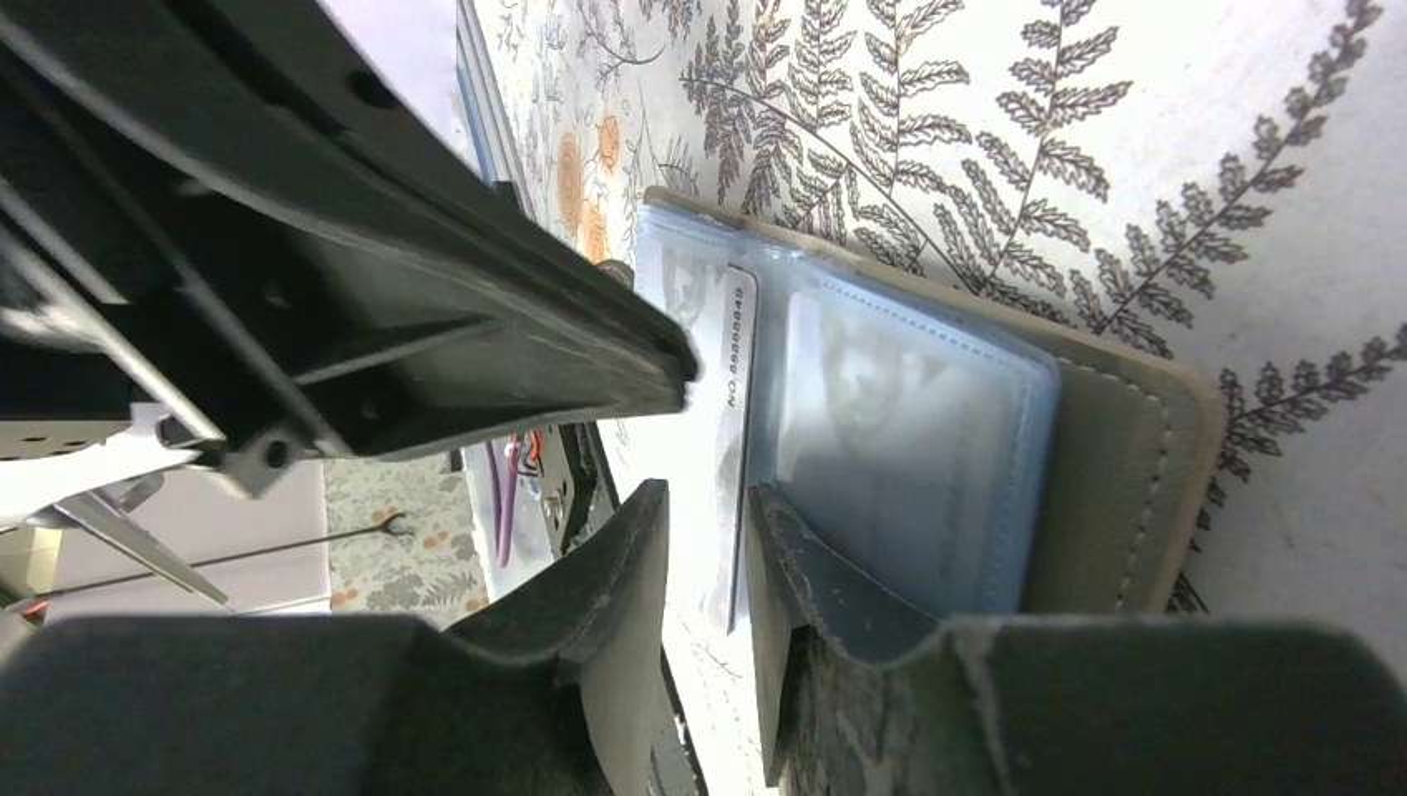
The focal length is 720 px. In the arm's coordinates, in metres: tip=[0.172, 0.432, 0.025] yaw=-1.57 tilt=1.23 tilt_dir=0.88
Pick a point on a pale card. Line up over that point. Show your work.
Pale card: at (739, 373)
Going straight down, the gripper lands at: (781, 482)
Error right in the picture ≈ -0.005 m
Error up in the picture ≈ 0.024 m
Picture right, in the arm's axes = (cos(yaw), sin(yaw)) = (cos(-1.57), sin(-1.57)) = (0.001, -1.000)
Picture up, in the arm's axes = (-sin(yaw), cos(yaw)) = (1.000, 0.001)
Move = error right * picture right + error up * picture up = -0.005 * (0.001, -1.000) + 0.024 * (1.000, 0.001) = (0.024, 0.005) m
Target = tip + move = (0.172, 0.432) + (0.024, 0.005) = (0.196, 0.437) m
Length of the move = sqrt(0.024^2 + 0.005^2) = 0.025 m
Lined up before the move (within 0.02 m)? 0.025 >= 0.02, so no
